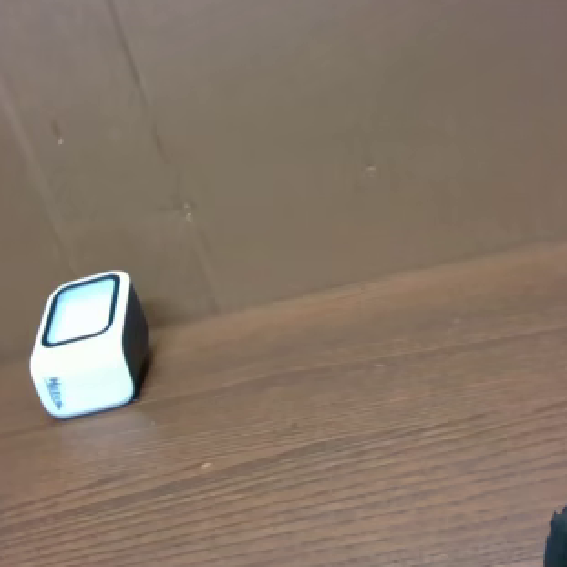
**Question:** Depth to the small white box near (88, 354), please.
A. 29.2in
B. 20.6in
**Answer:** B

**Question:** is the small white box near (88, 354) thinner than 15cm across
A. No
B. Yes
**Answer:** B

